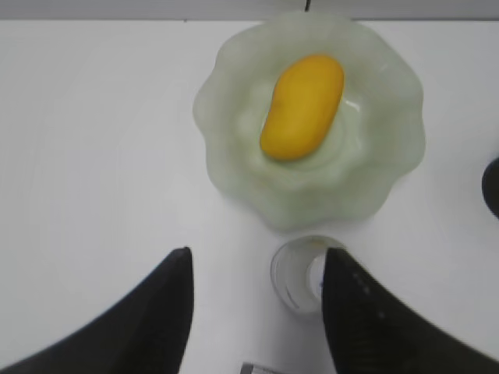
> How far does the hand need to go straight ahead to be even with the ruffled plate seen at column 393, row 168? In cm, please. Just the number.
21.5
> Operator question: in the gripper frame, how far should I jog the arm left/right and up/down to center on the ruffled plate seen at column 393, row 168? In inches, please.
4.8 right; 1.6 down
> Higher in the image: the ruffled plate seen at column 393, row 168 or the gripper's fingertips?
the ruffled plate seen at column 393, row 168
